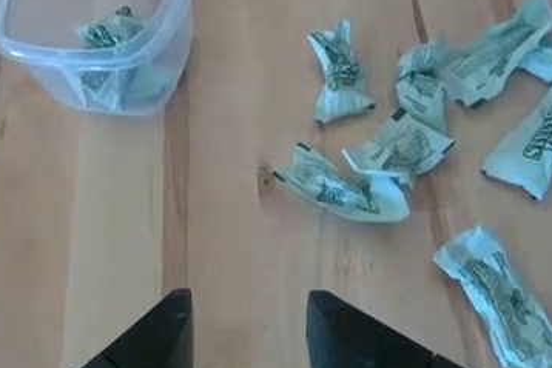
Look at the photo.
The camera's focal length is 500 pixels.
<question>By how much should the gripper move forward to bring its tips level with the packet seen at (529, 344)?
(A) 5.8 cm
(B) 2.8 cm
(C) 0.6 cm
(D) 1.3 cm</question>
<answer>A</answer>
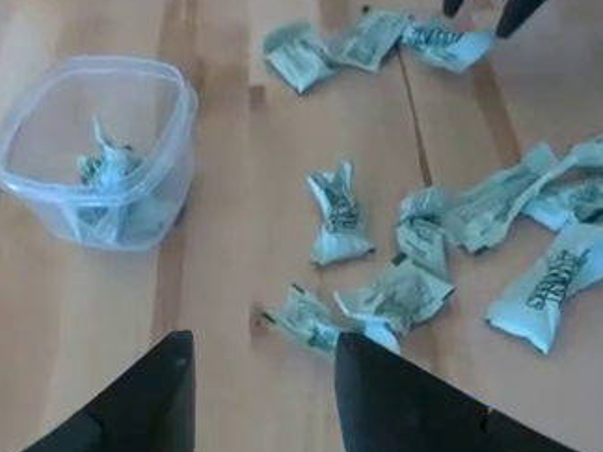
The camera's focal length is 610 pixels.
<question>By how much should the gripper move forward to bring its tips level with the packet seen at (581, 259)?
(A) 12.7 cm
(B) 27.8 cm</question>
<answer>A</answer>
